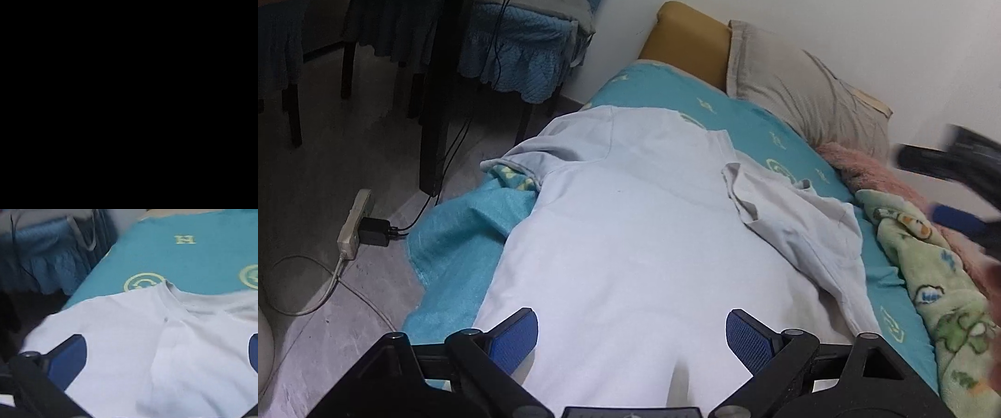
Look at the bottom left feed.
**Question:** Say which is nearer to the lens: the spot at pixel (107, 328) or the spot at pixel (140, 286). Answer in a sentence.
**Answer:** The spot at pixel (107, 328) is nearer the lens.

**Question:** Is the distance from the camera to the spot at pixel (10, 337) greater than the distance to the spot at pixel (187, 348)?
**Answer:** yes

**Question:** The spot at pixel (226, 256) — depth? Round it. Tell me briefly.
**Answer:** Somewhere near 0.54 m.

**Question:** The spot at pixel (129, 353) is how far from the spot at pixel (187, 348)? Round it. Tell me briefly.
**Answer:** approx 0.07 m

